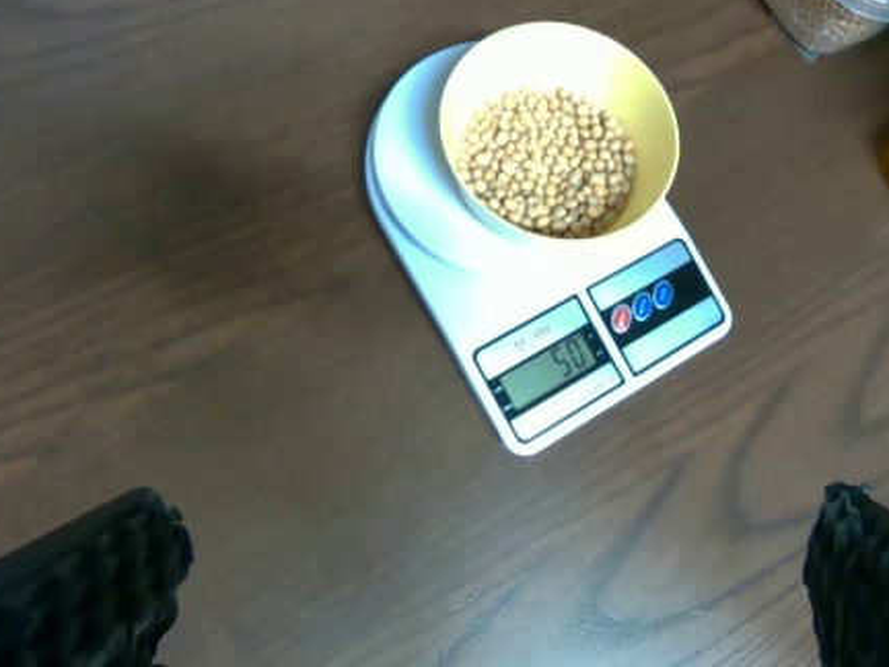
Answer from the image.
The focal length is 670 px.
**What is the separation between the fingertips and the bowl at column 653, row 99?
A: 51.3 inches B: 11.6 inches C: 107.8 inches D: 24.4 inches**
B

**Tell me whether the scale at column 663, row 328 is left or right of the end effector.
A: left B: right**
B

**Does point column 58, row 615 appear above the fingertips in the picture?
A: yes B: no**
B

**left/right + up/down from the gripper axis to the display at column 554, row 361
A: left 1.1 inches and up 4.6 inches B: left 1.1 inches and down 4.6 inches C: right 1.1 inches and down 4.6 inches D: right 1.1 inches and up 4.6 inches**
C

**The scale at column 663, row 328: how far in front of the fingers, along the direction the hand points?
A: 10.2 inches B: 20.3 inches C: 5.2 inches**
A

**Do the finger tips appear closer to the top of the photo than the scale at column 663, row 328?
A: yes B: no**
B

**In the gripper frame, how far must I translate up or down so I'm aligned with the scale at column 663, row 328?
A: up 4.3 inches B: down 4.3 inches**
B

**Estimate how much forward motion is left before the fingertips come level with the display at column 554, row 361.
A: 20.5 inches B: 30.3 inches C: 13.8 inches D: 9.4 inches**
D

